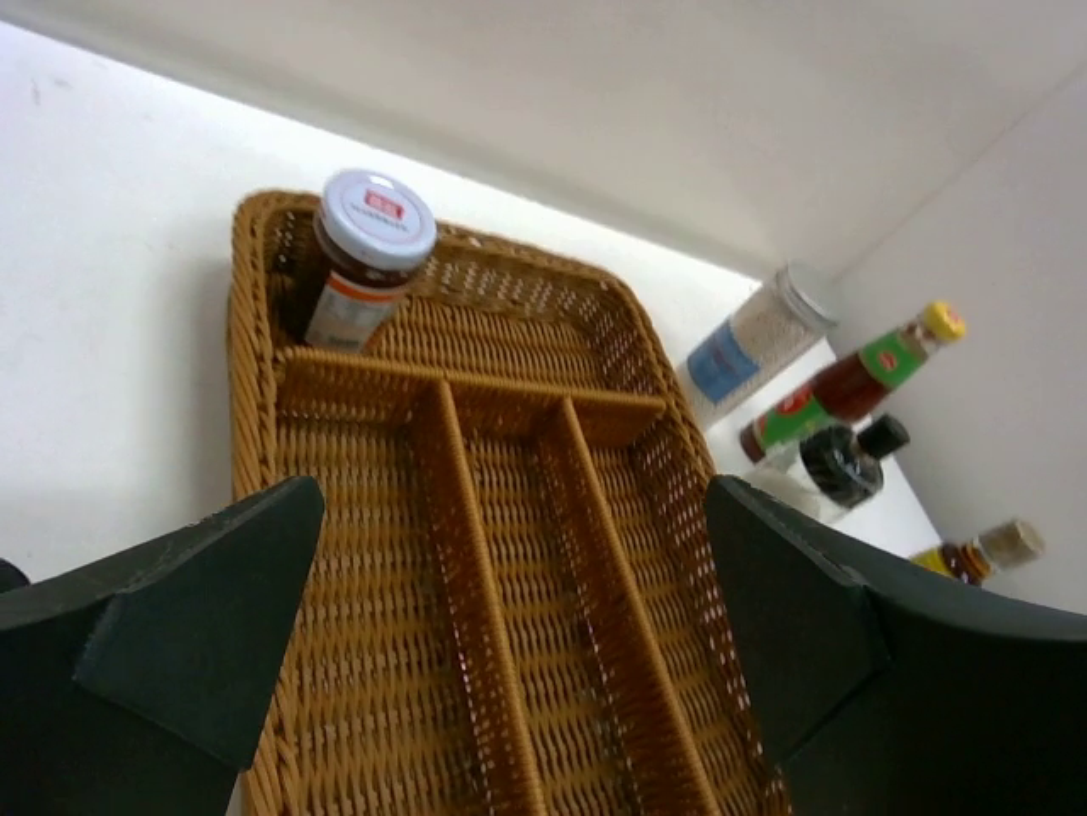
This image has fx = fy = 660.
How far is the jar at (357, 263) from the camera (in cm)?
33.7
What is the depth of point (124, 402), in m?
0.328
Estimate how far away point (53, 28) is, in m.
0.452
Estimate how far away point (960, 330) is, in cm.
47.1
